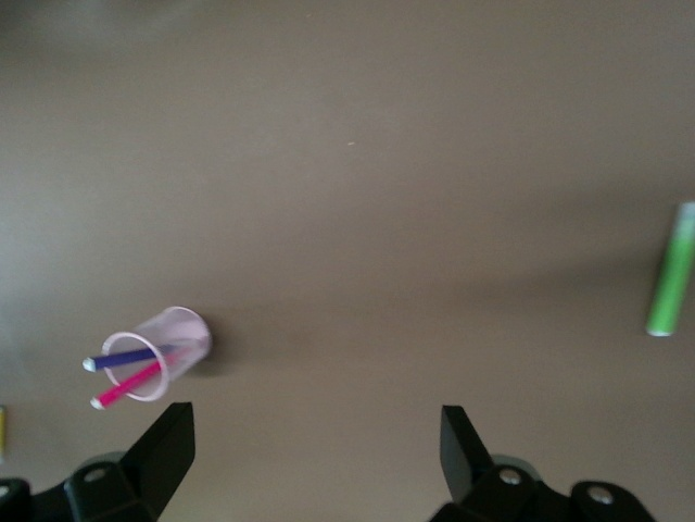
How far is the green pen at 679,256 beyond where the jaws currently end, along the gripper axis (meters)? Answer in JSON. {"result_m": 0.226}
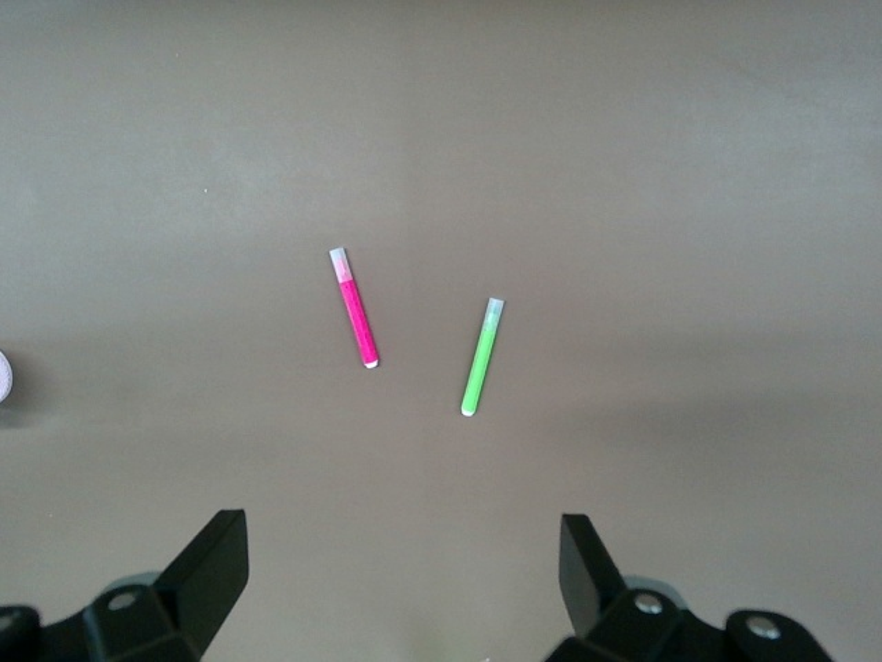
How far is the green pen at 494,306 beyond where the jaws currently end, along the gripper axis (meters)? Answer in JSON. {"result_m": 0.409}
